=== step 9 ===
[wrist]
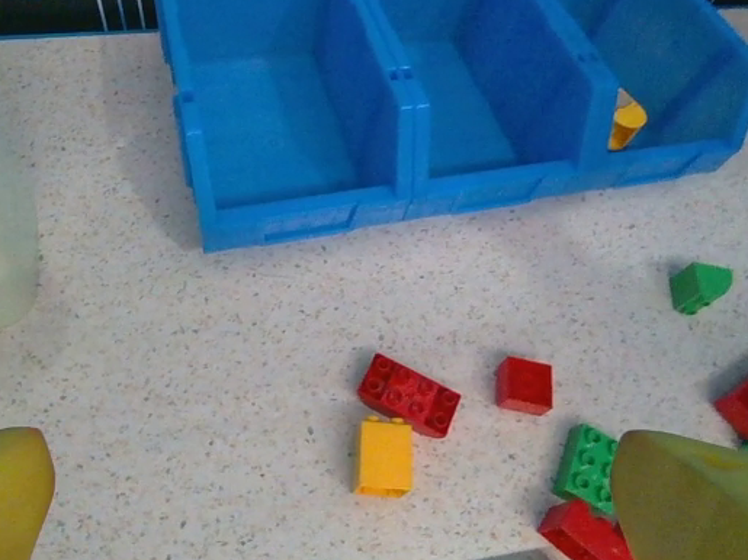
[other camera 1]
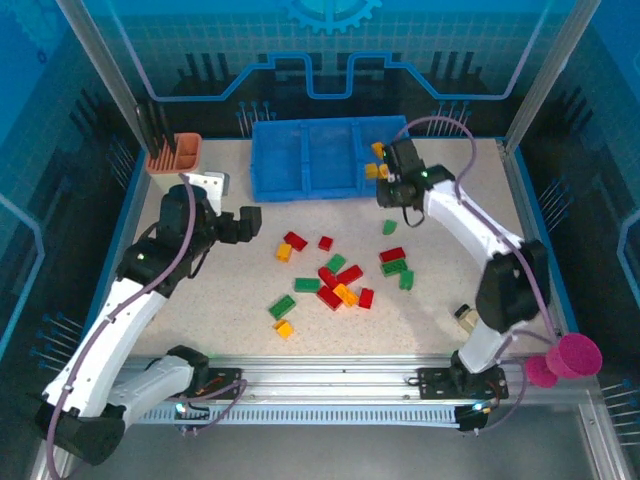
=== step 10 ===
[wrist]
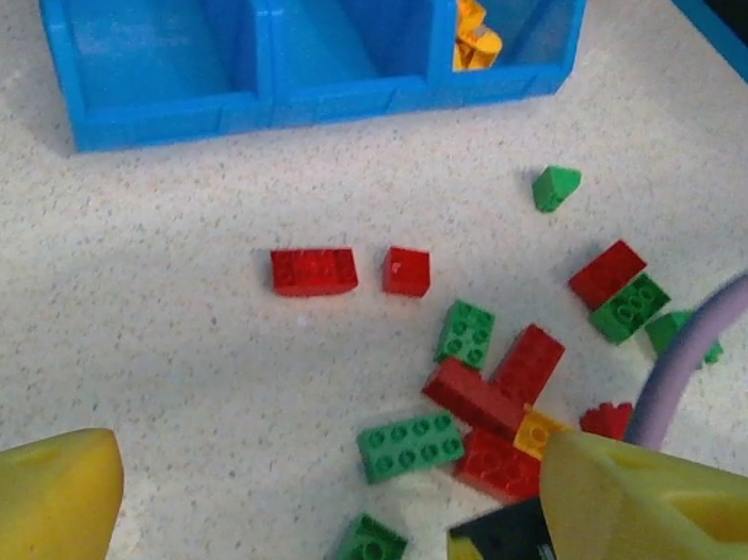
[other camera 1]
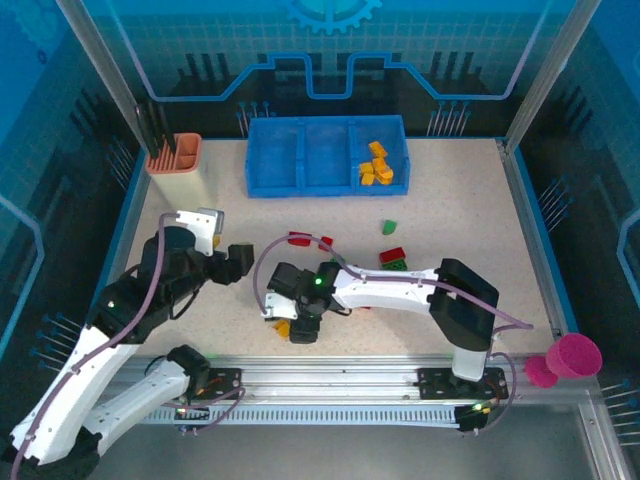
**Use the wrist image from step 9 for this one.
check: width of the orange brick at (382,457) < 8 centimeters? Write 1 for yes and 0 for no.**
1

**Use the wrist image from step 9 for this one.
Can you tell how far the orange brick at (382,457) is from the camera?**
34.0 centimeters

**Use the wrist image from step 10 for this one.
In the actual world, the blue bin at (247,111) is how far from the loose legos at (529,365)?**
28.9 centimeters

